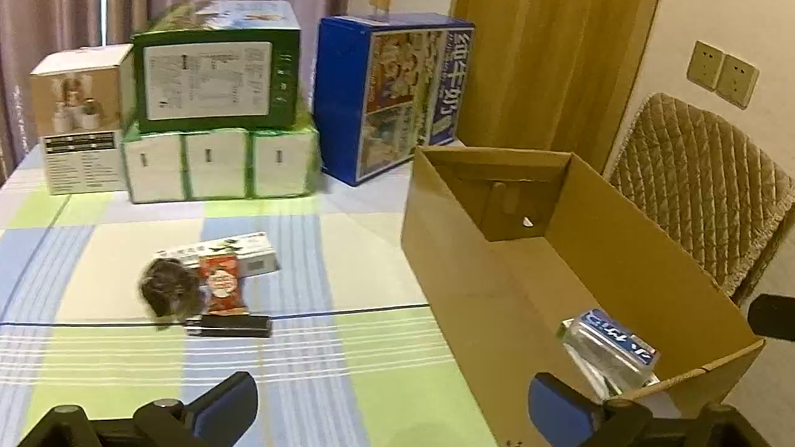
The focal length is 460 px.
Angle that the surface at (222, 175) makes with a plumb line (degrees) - 1°
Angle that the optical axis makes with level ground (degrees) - 33°
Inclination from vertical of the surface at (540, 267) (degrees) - 88°
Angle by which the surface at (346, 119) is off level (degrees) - 89°
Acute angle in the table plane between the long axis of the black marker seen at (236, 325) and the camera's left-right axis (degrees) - 9°
